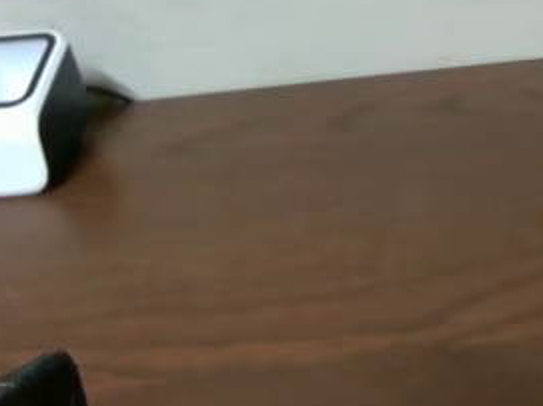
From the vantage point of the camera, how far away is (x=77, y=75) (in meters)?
0.58

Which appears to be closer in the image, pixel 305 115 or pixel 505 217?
pixel 505 217

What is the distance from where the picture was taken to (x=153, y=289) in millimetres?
395

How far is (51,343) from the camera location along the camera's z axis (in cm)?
37.3

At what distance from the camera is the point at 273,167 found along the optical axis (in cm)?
48.7

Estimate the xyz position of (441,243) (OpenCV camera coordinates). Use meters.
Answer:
(0.102, 0.024, 0.378)

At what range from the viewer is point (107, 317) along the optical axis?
381 millimetres

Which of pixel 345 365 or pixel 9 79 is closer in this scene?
pixel 345 365

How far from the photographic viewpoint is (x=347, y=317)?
0.34 m

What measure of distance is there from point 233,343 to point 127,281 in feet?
0.30

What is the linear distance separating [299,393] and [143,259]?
0.15m

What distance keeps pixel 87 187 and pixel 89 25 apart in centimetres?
17.4

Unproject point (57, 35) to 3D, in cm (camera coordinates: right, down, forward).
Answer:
(-16.8, -13.6, 55.7)

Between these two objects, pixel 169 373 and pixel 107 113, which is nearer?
pixel 169 373

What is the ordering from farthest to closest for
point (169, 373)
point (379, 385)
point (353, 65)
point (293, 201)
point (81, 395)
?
point (353, 65), point (293, 201), point (169, 373), point (379, 385), point (81, 395)

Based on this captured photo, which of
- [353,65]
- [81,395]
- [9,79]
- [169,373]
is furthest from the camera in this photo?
[353,65]

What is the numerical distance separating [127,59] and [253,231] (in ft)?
0.89

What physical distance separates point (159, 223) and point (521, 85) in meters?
0.32

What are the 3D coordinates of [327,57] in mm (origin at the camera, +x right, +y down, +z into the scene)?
(53, -136, 599)

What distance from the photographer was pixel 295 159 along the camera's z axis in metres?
0.49

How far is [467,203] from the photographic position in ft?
1.33

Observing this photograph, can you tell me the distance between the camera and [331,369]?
31.6 cm

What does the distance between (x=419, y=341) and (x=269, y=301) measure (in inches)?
3.51
